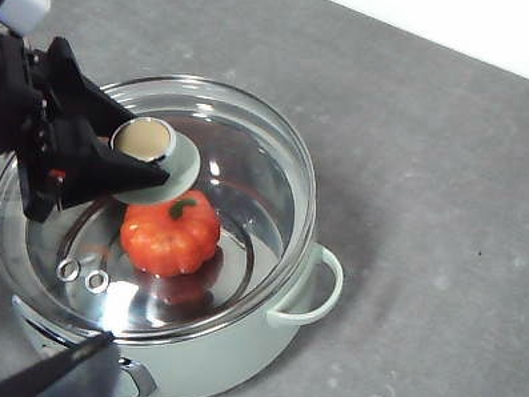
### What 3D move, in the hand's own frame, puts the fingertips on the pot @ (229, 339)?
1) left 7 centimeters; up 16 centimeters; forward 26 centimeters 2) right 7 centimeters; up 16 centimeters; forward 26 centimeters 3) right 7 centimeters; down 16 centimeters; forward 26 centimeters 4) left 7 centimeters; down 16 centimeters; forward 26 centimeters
4) left 7 centimeters; down 16 centimeters; forward 26 centimeters

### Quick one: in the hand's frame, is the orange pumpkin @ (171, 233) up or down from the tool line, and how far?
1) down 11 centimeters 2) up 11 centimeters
1) down 11 centimeters

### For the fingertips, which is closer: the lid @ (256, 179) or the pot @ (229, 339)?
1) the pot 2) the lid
1) the pot

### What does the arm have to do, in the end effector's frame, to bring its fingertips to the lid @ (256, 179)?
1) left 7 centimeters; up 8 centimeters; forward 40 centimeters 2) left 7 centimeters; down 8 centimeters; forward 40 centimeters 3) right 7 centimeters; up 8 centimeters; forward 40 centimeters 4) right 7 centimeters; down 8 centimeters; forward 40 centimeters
2) left 7 centimeters; down 8 centimeters; forward 40 centimeters

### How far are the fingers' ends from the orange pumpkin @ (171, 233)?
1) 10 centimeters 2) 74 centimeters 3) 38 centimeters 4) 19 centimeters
3) 38 centimeters

